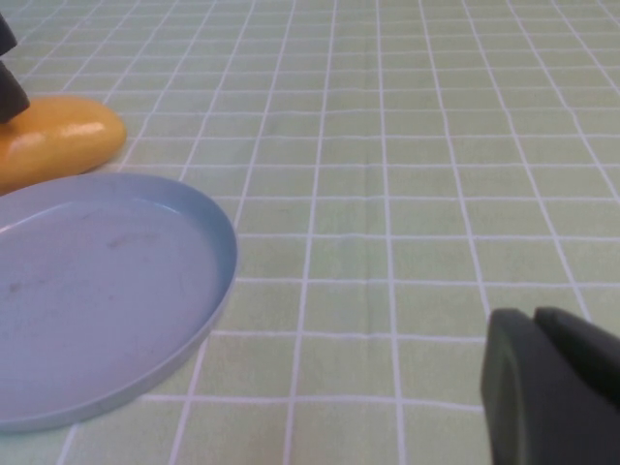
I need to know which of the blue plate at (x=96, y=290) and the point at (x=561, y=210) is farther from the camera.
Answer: the point at (x=561, y=210)
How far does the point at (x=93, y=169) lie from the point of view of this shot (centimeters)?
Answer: approx. 45.1 cm
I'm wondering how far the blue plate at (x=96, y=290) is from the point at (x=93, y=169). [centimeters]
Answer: approx. 14.3 cm
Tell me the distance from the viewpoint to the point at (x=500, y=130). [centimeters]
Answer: approx. 48.2 cm
